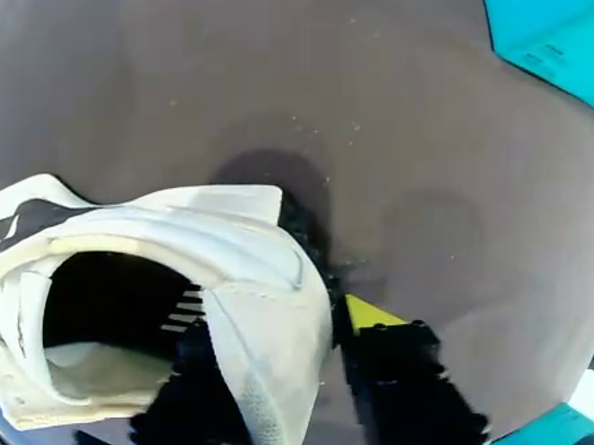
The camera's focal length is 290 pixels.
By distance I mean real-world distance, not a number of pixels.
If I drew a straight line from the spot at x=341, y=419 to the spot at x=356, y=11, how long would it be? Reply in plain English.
distance from the spot at x=341, y=419 to the spot at x=356, y=11 is roughly 28.9cm
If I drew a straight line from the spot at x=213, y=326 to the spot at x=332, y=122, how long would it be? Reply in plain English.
distance from the spot at x=213, y=326 to the spot at x=332, y=122 is roughly 12.5cm
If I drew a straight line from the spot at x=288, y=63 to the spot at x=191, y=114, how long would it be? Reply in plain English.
distance from the spot at x=288, y=63 to the spot at x=191, y=114 is roughly 6.2cm
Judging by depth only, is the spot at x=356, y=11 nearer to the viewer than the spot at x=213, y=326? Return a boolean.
false
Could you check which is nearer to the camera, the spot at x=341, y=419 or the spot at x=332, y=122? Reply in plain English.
In the comparison between the spot at x=341, y=419 and the spot at x=332, y=122, the closer to the camera is the spot at x=332, y=122.
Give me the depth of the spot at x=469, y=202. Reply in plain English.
The spot at x=469, y=202 has a depth from the camera of 16.8cm.
